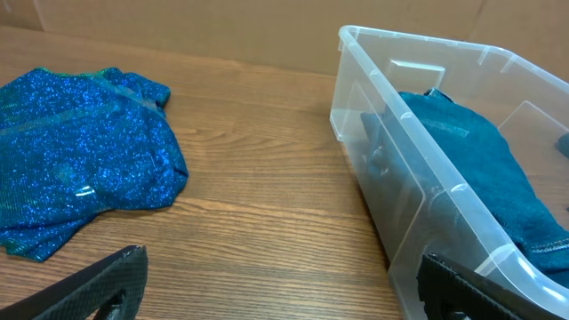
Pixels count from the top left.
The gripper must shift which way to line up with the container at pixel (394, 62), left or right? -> right
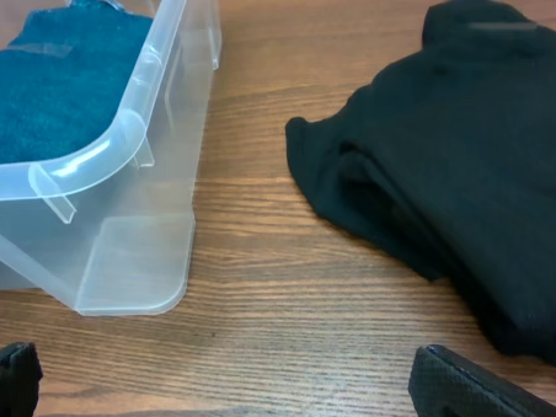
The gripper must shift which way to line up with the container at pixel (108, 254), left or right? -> left
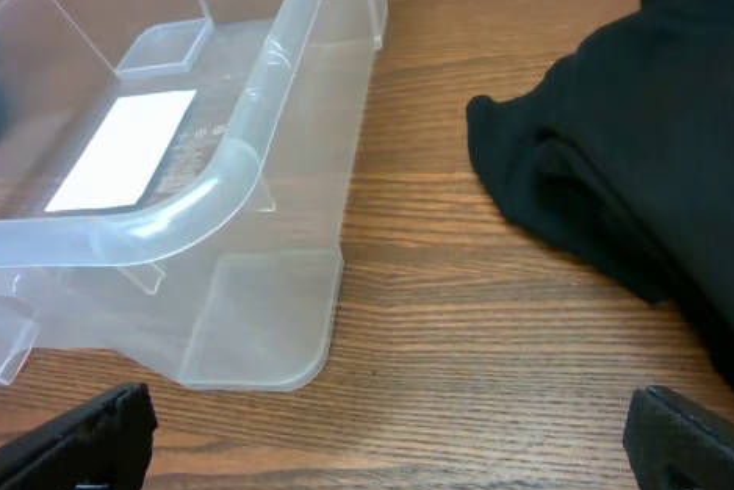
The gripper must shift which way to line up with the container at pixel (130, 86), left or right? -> left
